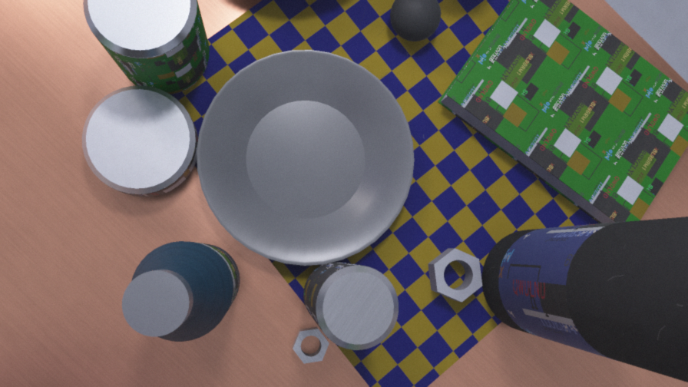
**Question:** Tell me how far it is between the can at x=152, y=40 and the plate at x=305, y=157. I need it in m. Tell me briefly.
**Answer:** roughly 0.163 m

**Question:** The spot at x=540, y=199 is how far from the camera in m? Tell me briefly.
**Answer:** I'd estimate 0.564 m.

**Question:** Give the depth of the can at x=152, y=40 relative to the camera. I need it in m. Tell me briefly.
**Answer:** 0.424 m, roughly.

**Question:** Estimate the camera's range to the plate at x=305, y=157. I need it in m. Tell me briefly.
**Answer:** 0.537 m from the camera.

